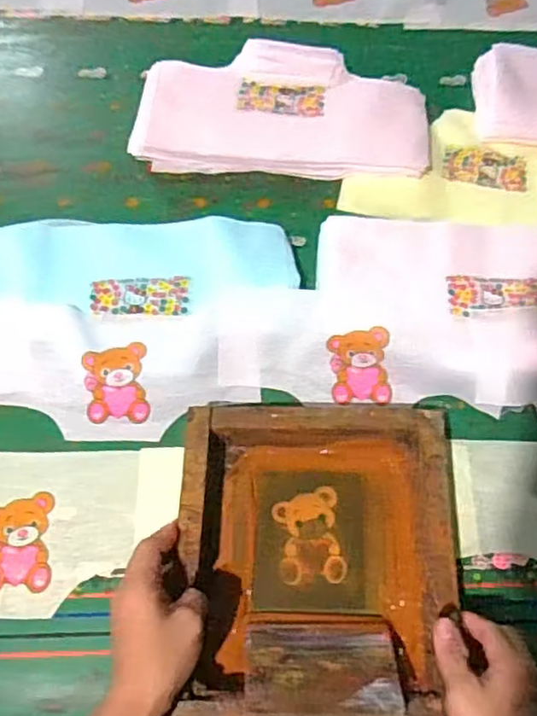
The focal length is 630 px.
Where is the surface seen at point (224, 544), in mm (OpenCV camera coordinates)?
(-40, 170, 563)

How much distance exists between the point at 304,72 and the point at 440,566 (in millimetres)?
579

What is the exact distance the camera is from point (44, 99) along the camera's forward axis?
0.80 metres

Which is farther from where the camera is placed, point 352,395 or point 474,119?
point 474,119

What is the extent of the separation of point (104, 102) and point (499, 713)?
76.1 centimetres

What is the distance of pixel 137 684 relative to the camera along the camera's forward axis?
0.42 meters

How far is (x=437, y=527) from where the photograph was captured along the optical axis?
53.8cm

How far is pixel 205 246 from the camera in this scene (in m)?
0.67

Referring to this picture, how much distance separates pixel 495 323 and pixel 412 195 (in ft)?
0.67

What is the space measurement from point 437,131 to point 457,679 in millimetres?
613

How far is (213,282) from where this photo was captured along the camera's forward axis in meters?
0.66

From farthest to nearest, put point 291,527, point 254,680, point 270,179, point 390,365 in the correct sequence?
1. point 270,179
2. point 390,365
3. point 291,527
4. point 254,680

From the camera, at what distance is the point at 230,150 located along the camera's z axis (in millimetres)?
733

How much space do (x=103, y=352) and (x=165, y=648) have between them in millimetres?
291

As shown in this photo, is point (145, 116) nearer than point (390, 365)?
No

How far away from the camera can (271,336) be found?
25.18 inches

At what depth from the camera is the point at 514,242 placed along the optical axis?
0.65 m

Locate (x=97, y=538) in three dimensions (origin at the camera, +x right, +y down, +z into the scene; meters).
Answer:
(-0.156, 0.165, 0.565)

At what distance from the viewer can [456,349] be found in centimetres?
60.0

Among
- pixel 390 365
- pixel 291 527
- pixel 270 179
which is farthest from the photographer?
pixel 270 179

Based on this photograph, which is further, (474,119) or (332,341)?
(474,119)

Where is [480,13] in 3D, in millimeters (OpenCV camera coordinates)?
(285, -461, 870)

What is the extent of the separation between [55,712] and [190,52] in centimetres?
75.5
